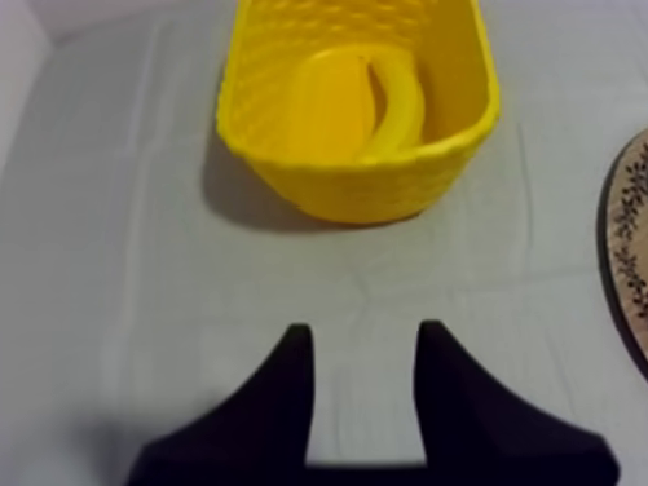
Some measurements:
Q1. Can you tell if the spot at (x=589, y=76) is more than 30 centimetres away from the camera?
A1. yes

Q2. Can you tell if the spot at (x=52, y=52) is more than 85 centimetres away from the camera?
A2. no

Q3. Can you tell if the spot at (x=35, y=429) is more than 90 centimetres away from the camera?
A3. no

Q4. Can you tell if the spot at (x=352, y=97) is more than 60 centimetres away from the camera?
A4. no

Q5. Can you tell if the spot at (x=404, y=402) is more than 60 centimetres away from the camera?
A5. no

Q6. Can you tell if the spot at (x=384, y=164) is more than 10 centimetres away from the camera?
A6. yes

Q7. From where this photo was taken, how far away is the spot at (x=357, y=52) in cm?
A7. 47.6 centimetres

